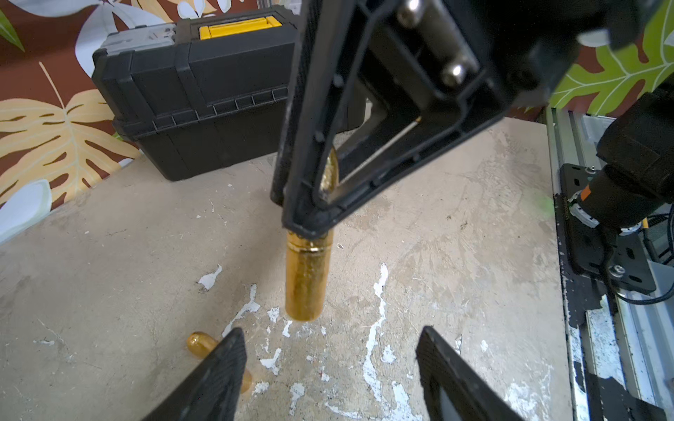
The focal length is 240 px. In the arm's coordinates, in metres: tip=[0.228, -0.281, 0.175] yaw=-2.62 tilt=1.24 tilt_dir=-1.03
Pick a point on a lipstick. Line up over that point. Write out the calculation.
Lipstick: at (308, 281)
Spot straight below the gripper: (345, 402)
Offset right in the image ≈ -0.010 m
Offset up in the image ≈ 0.017 m
Image right, in the arm's axes = (cos(yaw), sin(yaw)) = (cos(-2.62), sin(-2.62)) = (-0.867, -0.498)
Image up, in the arm's axes = (-sin(yaw), cos(yaw)) = (0.498, -0.867)
Move = offset right * image right + offset up * image up = -0.010 * (-0.867, -0.498) + 0.017 * (0.498, -0.867) = (0.017, -0.010) m
Goal = tip + move = (0.228, -0.281) + (0.017, -0.010) = (0.245, -0.291) m
Distance to move = sqrt(0.017^2 + (-0.010)^2) = 0.01972 m
Lined up to begin with (within 0.02 m)? 0.01972 < 0.02, so yes
